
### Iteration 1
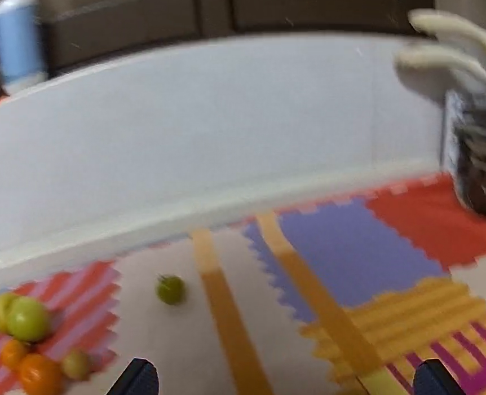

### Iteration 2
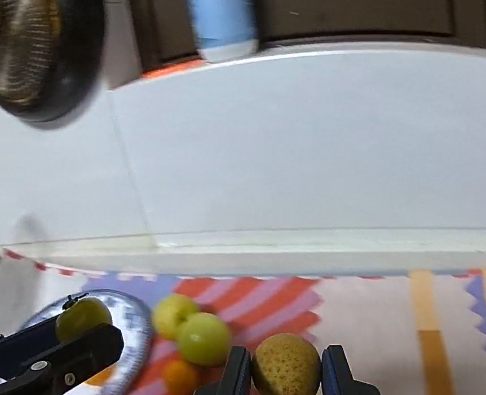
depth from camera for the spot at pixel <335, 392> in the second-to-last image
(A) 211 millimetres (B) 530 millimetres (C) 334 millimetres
(A)
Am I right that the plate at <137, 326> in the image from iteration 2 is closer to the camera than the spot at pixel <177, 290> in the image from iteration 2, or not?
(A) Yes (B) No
(A)
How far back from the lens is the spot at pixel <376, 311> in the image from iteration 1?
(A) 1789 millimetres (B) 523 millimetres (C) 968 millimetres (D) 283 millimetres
(D)
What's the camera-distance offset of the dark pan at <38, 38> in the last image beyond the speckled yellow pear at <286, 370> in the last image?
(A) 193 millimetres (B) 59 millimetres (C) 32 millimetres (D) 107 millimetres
(A)
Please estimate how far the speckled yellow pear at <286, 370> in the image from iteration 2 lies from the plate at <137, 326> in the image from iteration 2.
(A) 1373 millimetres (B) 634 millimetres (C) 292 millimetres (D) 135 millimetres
(C)
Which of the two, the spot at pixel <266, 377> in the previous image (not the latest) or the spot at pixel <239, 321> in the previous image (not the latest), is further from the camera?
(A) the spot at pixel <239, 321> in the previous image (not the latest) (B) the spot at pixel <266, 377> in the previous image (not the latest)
(A)
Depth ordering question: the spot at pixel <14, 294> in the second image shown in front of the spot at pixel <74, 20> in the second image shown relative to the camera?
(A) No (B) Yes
(A)
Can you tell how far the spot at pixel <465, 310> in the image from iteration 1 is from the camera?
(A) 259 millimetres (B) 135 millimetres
(A)
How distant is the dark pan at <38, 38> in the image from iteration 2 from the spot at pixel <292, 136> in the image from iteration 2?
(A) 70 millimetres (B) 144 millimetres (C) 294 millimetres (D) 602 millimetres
(C)
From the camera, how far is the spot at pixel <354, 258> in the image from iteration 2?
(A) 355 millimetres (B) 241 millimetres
(A)
